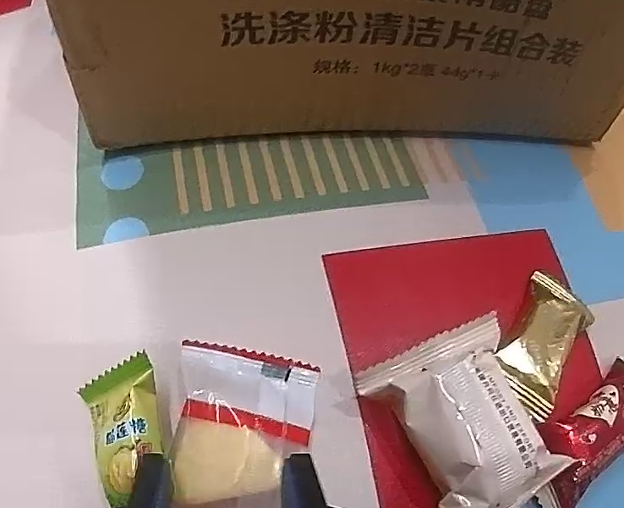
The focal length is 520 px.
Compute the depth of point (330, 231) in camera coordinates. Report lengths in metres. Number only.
0.186
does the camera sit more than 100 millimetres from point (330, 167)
yes
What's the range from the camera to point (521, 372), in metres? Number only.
0.156
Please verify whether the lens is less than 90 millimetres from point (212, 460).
no
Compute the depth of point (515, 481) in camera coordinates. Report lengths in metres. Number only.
0.121
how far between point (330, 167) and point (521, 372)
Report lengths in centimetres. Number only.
10.3
